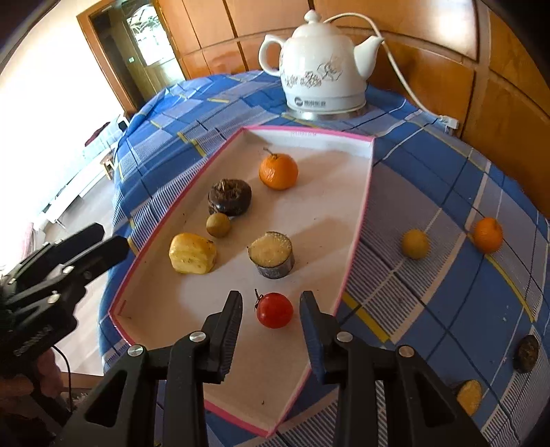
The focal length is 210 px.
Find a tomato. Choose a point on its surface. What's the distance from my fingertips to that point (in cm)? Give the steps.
Where the fingertips would meet: pixel (272, 298), depth ≈ 12.9 cm
Tomato: pixel (274, 308), depth ≈ 14.2 cm
Ahead = object depth - fingertip depth = 14.2 - 12.9 = 1.3 cm
Right of the fingertips ≈ 0.1 cm
Down from the fingertips ≈ 1.1 cm
Distance = √(ahead² + right² + down²) = √(1.3² + 0.1² + 1.1²) = 1.7 cm
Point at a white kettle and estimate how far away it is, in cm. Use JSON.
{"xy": [323, 72], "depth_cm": 22.9}
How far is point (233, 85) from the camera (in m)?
0.544
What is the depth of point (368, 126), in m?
0.275
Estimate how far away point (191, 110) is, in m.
0.488
